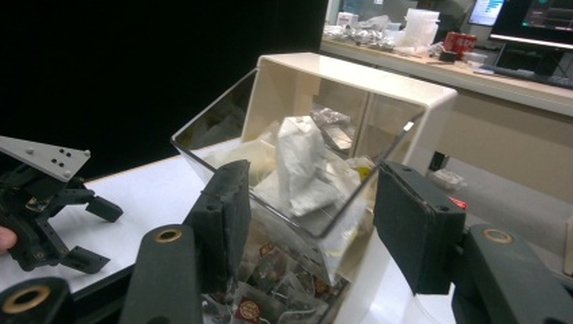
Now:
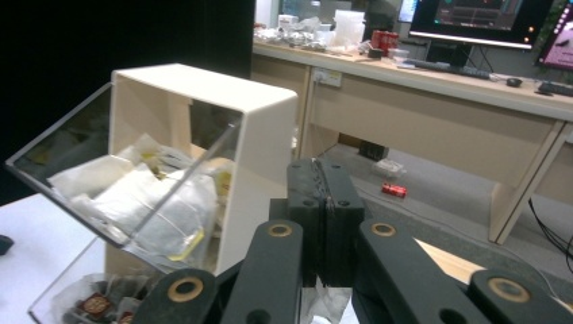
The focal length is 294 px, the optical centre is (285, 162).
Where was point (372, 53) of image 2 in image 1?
[444, 56]
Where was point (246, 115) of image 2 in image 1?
[428, 109]
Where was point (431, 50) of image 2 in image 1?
[504, 56]
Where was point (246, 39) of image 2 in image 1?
[316, 35]
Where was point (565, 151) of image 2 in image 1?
out of view
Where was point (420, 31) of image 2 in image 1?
[504, 34]
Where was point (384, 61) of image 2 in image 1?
[458, 65]
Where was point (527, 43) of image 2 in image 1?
out of view
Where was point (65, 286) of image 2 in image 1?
hidden
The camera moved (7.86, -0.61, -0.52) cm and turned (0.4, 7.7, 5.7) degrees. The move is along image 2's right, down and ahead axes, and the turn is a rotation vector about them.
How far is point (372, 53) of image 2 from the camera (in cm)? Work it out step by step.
Same point in image 1: (444, 56)
Lens distortion: small
With the camera's turn undone = (444, 56) rotated by (-0.4, -7.7, -5.7) degrees = (386, 52)
Parallax in x = 386 - 372 = 14 px
Pixels from centre = 386 - 285 = 101 px
Depth = (focal length · move right - pixels from centre · move ahead) / parallax = (294 · 7.86 - 101 · (-0.52)) / 14 = (2310.84 - (-52.52)) / 14 = 2363.36 / 14 = 168.8 cm
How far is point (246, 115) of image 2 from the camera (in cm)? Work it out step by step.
Same point in image 1: (428, 109)
Lens distortion: small
With the camera's turn undone = (428, 109) rotated by (-0.4, -7.7, -5.7) degrees = (376, 103)
Parallax in x = 376 - 246 = 130 px
Pixels from centre = 376 - 285 = 91 px
Depth = (focal length · move right - pixels from centre · move ahead) / parallax = (294 · 7.86 - 91 · (-0.52)) / 130 = (2310.84 - (-47.32)) / 130 = 2358.16 / 130 = 18.1 cm
